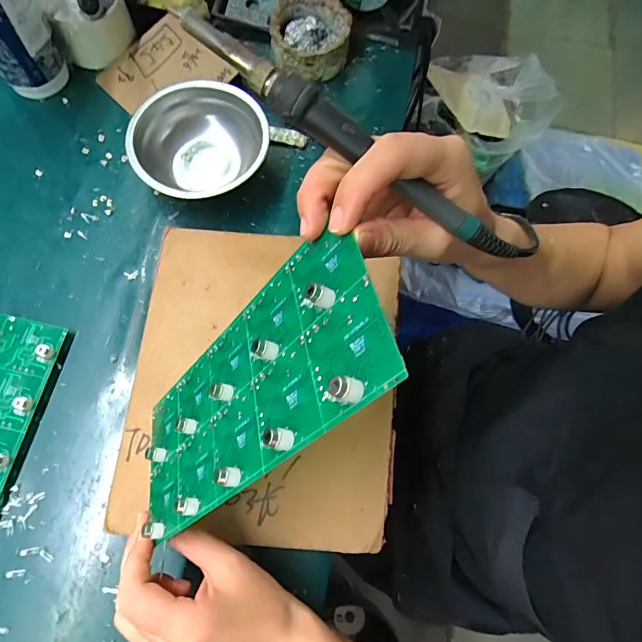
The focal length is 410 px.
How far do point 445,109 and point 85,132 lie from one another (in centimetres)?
56.1

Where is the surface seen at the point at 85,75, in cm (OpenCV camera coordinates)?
(-26.6, -27.4, 46.6)

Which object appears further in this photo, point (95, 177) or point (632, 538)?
point (95, 177)

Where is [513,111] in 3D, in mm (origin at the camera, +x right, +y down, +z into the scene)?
(370, -402, 826)

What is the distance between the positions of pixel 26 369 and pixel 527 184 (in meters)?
0.93

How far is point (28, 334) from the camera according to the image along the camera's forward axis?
34.8 cm

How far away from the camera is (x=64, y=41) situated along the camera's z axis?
1.444 feet

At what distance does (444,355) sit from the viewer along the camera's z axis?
56.6cm

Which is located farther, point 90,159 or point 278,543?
point 90,159

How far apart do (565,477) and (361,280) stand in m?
0.21

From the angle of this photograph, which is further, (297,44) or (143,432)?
(297,44)

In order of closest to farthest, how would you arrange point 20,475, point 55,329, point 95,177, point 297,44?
point 20,475
point 55,329
point 95,177
point 297,44

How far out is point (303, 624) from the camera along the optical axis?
0.26m

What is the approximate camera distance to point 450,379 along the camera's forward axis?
517 millimetres

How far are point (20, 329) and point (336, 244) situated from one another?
1.022 feet

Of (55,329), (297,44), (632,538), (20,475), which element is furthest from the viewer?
(297,44)

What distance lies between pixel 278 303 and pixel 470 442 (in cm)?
29.3

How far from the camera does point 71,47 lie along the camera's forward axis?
44.6 cm

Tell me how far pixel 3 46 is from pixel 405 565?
2.262 feet

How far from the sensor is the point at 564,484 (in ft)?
0.87

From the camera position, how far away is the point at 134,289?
14.77 inches

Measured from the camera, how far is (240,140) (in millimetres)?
429

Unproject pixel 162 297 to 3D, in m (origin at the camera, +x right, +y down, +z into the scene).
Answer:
(-0.139, -0.019, 0.354)
